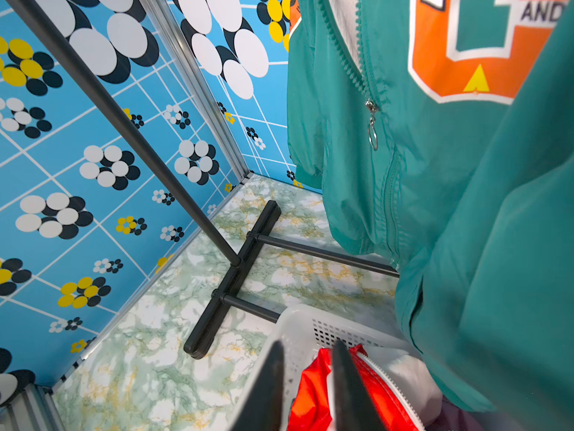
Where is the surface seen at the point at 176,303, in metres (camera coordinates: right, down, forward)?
(-0.266, 0.200, 0.632)

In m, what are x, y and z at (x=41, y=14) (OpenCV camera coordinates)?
(-0.258, -0.198, 0.278)

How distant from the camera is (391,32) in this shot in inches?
6.26

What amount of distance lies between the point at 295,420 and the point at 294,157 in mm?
344

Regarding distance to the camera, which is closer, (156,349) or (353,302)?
(353,302)

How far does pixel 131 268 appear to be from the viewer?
0.729 metres

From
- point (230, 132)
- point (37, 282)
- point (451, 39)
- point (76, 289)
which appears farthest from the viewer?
point (230, 132)

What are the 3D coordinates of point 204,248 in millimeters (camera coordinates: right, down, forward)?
(-226, 85, 720)

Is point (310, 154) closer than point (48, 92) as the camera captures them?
Yes

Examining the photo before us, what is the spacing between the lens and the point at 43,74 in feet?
1.662

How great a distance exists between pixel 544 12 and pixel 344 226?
0.279 meters

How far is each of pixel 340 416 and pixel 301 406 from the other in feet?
1.148

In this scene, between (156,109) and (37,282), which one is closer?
(37,282)

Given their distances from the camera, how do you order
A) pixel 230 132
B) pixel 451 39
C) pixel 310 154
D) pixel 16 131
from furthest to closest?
pixel 230 132
pixel 16 131
pixel 310 154
pixel 451 39

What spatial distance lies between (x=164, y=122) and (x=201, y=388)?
0.611m

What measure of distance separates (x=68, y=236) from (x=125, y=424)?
388 millimetres

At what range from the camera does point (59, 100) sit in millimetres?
533

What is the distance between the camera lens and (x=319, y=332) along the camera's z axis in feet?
1.468

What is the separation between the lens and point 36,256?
0.567 meters

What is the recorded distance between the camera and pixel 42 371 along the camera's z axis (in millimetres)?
631

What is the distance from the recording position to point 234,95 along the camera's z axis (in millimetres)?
694

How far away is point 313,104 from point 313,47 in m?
0.064

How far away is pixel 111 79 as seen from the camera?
593 millimetres
